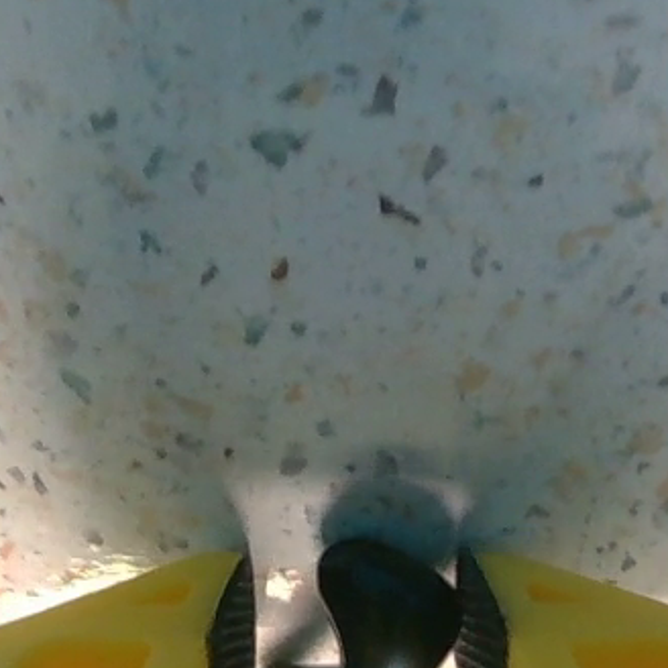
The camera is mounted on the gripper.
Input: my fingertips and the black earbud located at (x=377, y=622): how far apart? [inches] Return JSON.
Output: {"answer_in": 0.3}
